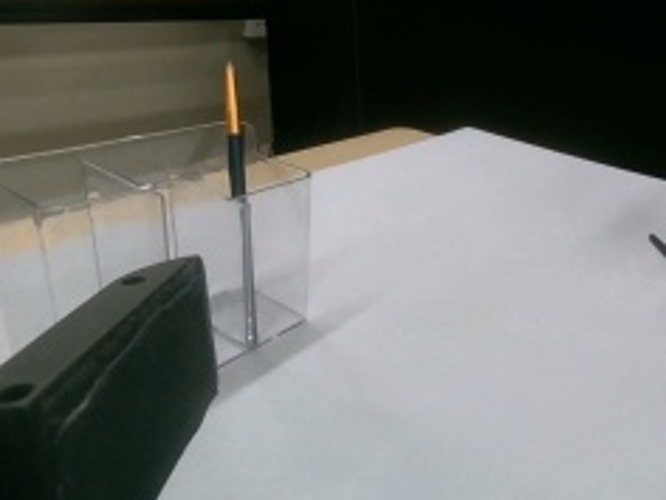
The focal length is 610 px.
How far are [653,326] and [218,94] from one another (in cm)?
168.6

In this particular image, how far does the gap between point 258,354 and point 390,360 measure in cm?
6.7

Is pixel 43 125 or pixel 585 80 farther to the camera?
pixel 43 125

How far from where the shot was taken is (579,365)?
1.023 ft

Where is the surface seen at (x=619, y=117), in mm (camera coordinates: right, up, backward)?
(606, 283, -1216)

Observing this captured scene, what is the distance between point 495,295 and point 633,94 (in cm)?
101.7

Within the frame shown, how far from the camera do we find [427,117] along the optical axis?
1.627 meters

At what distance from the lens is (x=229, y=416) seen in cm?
27.9

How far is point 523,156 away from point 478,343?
0.367m

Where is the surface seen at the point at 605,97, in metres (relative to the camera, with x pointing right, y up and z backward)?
(0.580, 0.326, -1.227)

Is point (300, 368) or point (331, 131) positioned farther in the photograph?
point (331, 131)

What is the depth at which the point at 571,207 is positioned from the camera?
0.515 m

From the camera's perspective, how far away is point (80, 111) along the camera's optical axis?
5.223ft

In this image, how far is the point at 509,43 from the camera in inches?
54.02

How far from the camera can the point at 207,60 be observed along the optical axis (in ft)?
5.912

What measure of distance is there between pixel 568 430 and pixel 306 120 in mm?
1422

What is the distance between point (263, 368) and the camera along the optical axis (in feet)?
1.013

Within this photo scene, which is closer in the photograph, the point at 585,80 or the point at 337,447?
the point at 337,447

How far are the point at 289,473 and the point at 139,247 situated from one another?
0.106 m

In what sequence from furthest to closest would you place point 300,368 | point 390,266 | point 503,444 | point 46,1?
point 46,1 → point 390,266 → point 300,368 → point 503,444

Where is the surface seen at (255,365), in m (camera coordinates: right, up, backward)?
(-0.037, -0.057, -0.312)

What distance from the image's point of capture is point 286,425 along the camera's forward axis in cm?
27.4

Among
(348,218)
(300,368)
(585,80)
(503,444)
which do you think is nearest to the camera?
(503,444)
